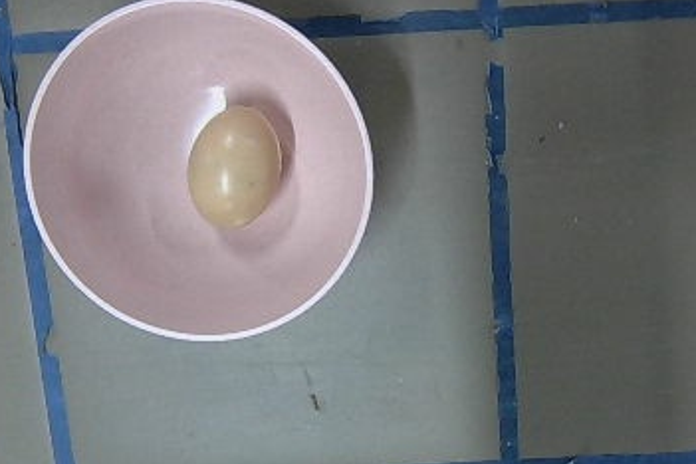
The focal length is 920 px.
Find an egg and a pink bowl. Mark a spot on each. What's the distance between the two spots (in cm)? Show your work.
Egg: pixel (234, 157), depth ≈ 41.9 cm
Pink bowl: pixel (121, 108), depth ≈ 42.7 cm
Offset across the image ≈ 5.9 cm
Depth offset = 42.7 - 41.9 = 0.8 cm
Straight-line distance = √(offset across the image² + depth offset²) = √(5.9² + 0.8²) = 6.0 cm
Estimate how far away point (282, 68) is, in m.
0.415
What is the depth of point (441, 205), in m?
0.459
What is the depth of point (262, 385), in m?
0.479
